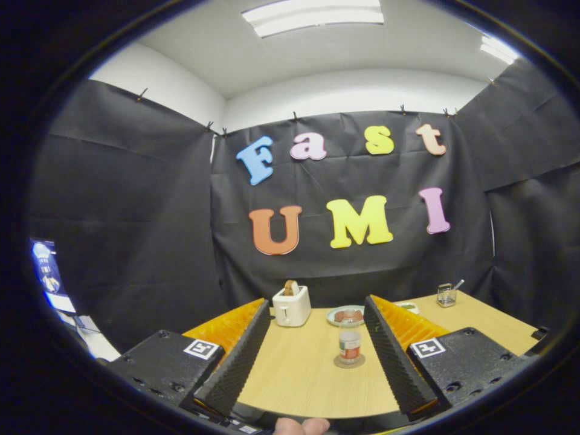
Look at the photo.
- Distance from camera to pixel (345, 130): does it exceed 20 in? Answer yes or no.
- yes
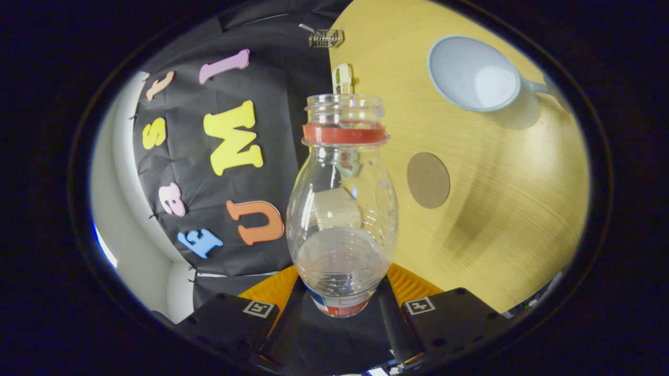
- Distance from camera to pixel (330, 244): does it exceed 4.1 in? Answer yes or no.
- no
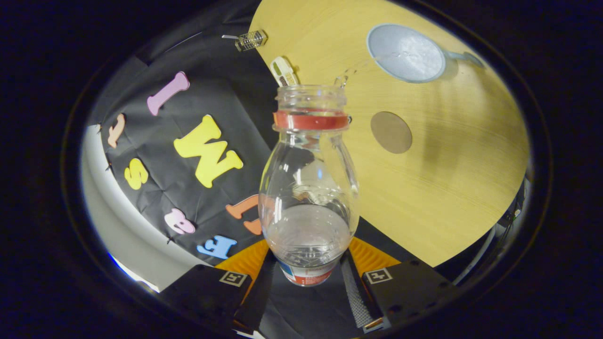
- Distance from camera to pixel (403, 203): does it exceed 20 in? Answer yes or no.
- no
